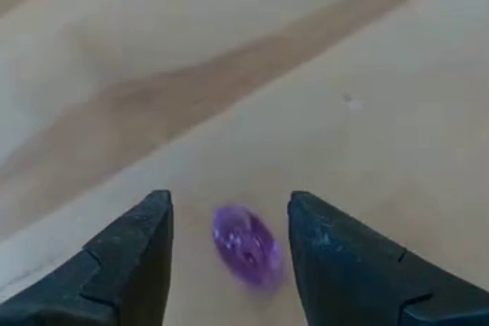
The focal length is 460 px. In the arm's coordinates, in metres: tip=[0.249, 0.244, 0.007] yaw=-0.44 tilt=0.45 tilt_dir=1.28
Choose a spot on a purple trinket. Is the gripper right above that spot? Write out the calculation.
Purple trinket: pixel (243, 248)
Where the gripper would land: (235, 211)
Offset right in the picture ≈ 0.002 m
Offset up in the picture ≈ -0.010 m
Picture right, in the arm's axes = (cos(yaw), sin(yaw)) = (cos(-0.44), sin(-0.44)) = (0.905, -0.426)
Picture up, in the arm's axes = (-sin(yaw), cos(yaw)) = (0.426, 0.905)
Move = offset right × picture right + offset up × picture up = 0.002 × (0.905, -0.426) + (-0.010) × (0.426, 0.905) = (-0.002, -0.010) m
New position = tip + move = (0.249, 0.244) + (-0.002, -0.010) = (0.247, 0.234) m
Distance to move = √((-0.002)² + (-0.010)²) = 0.010 m
Lined up (within 0.02 m)? 0.010 < 0.02, so yes
